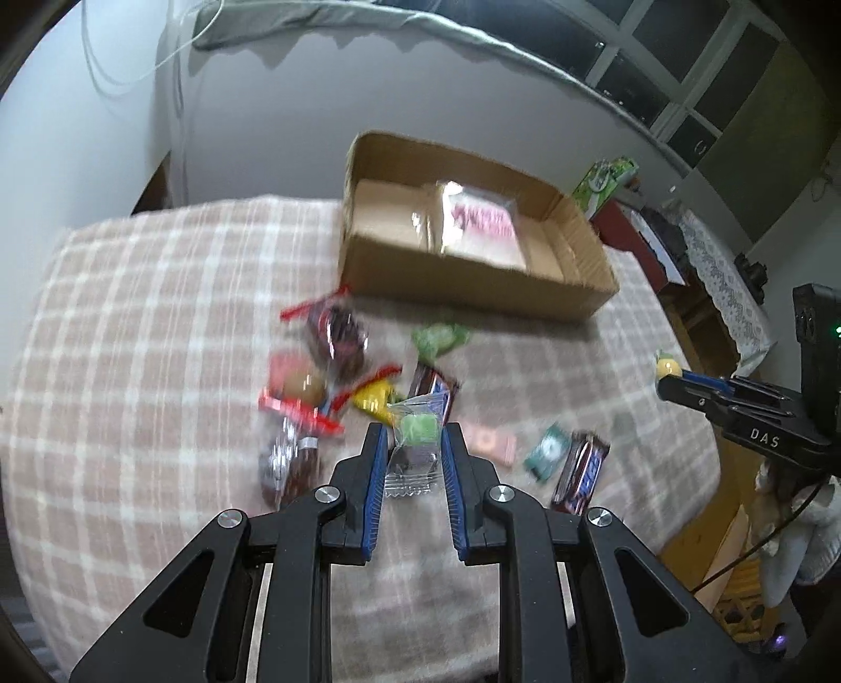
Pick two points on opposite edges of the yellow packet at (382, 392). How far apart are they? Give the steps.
True size ≈ 2.6 cm
Endpoints: (370, 414), (390, 381)
Apparent size = √((390 − 370)² + (414 − 381)²) = 39 px
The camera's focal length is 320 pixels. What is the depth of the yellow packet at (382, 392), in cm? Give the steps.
Distance = focal length × true size ÷ apparent size = 320 × 2.6 ÷ 39 = 21.3 cm
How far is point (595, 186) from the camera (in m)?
0.771
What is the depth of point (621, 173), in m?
0.700
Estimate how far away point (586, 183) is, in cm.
79.8
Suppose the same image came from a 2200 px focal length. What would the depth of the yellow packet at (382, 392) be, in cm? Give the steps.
Distance = focal length × true size ÷ apparent size = 2200 × 2.6 ÷ 39 = 146.7 cm
